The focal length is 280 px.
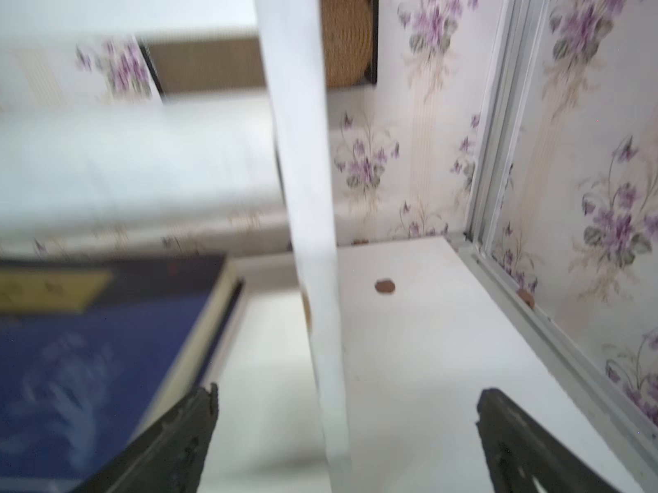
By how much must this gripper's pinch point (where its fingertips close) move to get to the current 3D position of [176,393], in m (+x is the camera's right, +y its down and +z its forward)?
(-0.075, 0.013, 0.036)

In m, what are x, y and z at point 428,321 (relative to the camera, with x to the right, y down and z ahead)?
(0.125, 0.087, 0.341)

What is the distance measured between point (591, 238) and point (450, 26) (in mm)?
329

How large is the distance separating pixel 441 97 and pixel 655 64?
0.766 feet

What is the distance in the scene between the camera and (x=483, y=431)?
0.089 m

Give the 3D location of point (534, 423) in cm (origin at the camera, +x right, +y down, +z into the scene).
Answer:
(5.7, 4.6, 7.4)

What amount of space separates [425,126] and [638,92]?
0.245m

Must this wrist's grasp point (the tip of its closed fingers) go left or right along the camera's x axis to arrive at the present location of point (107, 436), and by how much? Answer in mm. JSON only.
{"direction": "left", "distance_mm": 92}

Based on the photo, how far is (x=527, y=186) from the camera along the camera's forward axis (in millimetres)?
422

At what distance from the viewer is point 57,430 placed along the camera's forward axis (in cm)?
11.7

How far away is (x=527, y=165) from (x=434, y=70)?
0.658ft

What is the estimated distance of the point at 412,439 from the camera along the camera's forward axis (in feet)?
0.777

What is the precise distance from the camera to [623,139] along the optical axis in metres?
0.286

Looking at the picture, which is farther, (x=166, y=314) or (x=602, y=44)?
(x=602, y=44)

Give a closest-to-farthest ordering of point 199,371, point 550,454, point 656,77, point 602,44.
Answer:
point 550,454
point 199,371
point 656,77
point 602,44

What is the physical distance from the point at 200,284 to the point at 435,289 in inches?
12.38

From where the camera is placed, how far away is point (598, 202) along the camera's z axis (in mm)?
319

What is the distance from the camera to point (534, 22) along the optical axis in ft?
1.180

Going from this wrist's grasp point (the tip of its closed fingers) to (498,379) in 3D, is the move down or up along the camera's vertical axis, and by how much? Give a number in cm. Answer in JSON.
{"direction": "down", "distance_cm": 7.5}

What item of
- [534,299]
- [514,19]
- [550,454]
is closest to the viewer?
[550,454]

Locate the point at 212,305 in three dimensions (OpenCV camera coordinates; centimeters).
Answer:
(-6.9, 3.2, 16.8)

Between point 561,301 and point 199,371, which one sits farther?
point 561,301

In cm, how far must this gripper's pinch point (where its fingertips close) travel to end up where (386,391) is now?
20.4

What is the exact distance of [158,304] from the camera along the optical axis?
0.170 m

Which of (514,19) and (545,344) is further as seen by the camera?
(514,19)

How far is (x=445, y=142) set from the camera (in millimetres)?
467

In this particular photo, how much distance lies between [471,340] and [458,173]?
29.8cm
